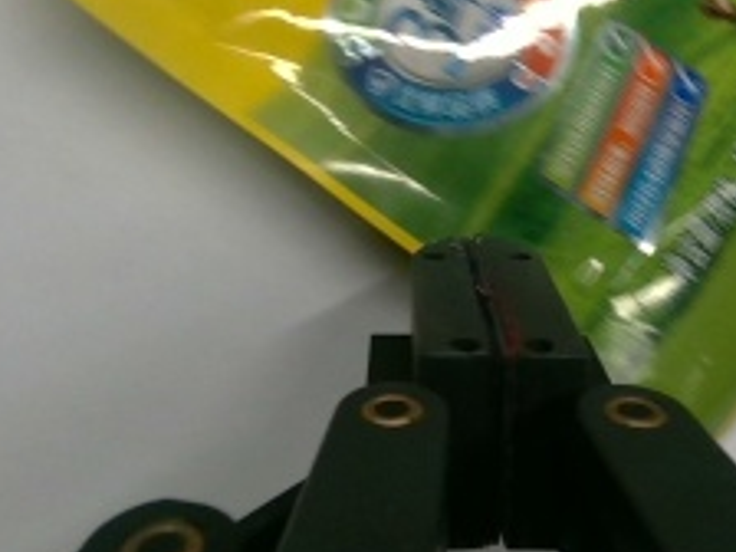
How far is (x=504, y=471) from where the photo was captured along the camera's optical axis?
0.076m

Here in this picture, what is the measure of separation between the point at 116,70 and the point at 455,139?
0.077 m

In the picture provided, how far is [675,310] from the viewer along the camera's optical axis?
0.100 metres

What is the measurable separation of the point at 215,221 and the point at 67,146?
0.107 ft

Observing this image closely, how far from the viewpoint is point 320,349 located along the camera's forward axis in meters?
0.120

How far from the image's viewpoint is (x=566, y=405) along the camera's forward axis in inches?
2.92

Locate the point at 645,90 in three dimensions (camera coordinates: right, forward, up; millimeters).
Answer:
(45, 112, 30)

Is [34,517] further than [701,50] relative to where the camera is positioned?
No

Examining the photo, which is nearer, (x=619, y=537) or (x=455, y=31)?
(x=619, y=537)

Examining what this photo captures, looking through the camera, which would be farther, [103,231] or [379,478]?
[103,231]

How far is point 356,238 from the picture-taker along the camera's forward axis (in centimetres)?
13.0

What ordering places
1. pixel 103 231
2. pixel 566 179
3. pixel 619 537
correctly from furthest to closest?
1. pixel 103 231
2. pixel 566 179
3. pixel 619 537

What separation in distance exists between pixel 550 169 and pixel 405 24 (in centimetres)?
3.5

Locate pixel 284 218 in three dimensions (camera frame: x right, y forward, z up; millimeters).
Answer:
(-15, 131, 11)

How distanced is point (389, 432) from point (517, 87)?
6.5 cm

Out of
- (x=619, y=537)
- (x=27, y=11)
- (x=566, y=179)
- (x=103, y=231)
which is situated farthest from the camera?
(x=27, y=11)

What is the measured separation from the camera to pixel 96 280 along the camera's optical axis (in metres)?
0.124

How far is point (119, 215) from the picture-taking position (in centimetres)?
13.0

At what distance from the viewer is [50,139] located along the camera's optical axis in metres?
0.136

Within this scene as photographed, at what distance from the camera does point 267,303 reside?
0.124 m

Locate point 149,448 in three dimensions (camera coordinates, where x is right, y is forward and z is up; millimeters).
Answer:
(-33, 112, -26)

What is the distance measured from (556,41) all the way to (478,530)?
7.7 cm

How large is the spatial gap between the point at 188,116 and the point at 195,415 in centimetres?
6.0
